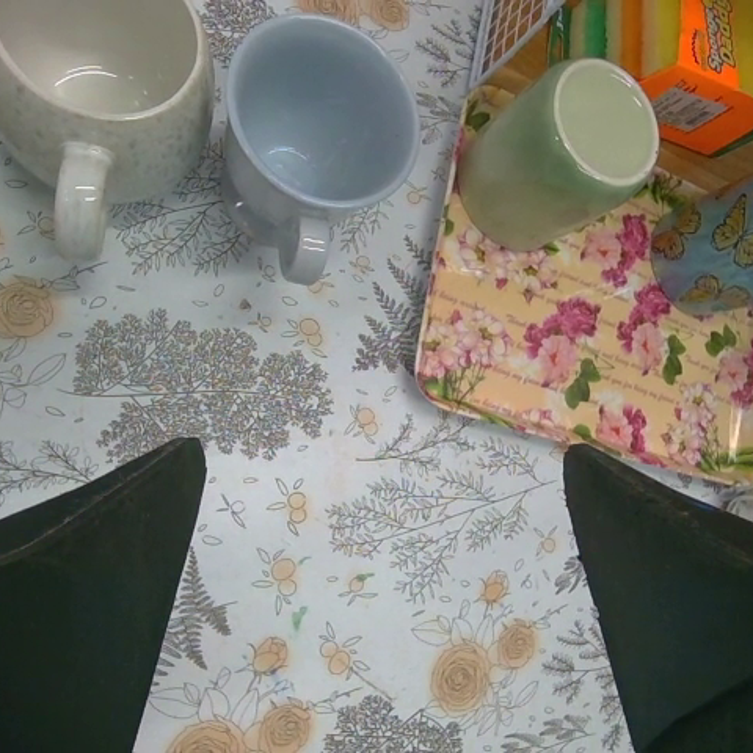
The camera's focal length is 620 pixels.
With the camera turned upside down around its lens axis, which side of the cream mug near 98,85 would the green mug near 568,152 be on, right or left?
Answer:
left
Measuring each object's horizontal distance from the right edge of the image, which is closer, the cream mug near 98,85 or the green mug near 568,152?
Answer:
the green mug
